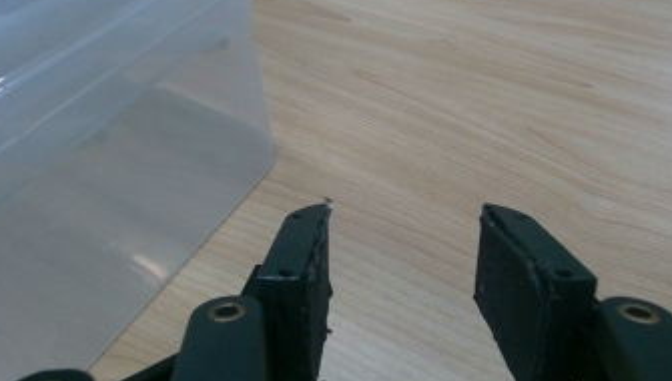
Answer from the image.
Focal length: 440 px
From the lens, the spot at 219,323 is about 7 centimeters away.
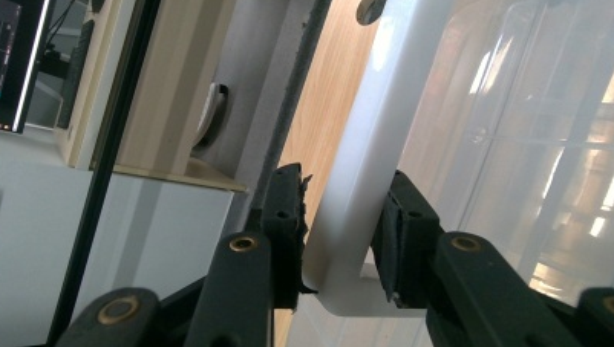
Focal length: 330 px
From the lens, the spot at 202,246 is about 155 centimeters away.
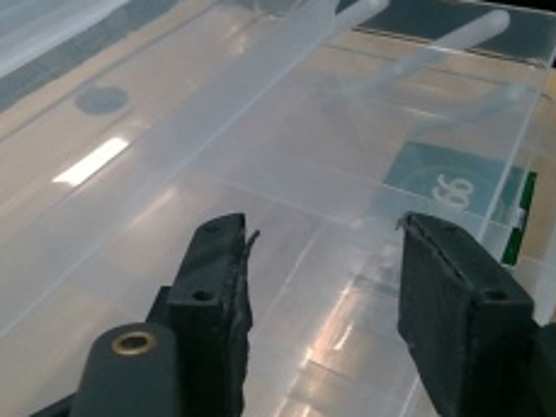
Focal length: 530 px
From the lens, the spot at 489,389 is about 8 centimeters away.
